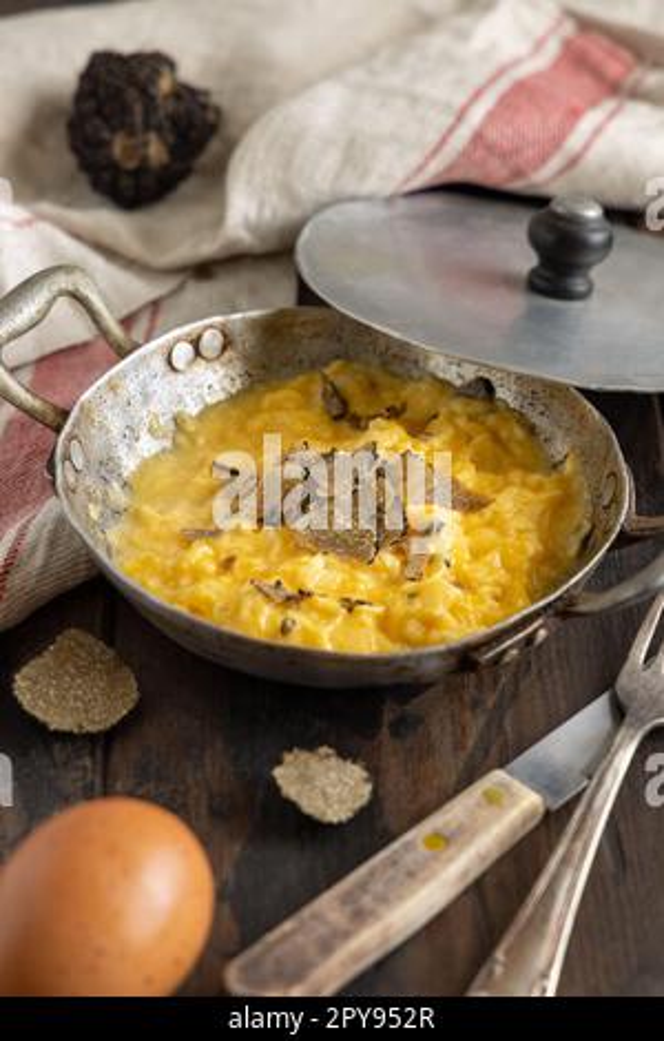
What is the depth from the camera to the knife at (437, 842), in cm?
43.6
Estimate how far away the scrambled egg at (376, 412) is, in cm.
52.1
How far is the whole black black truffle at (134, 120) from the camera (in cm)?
68.8
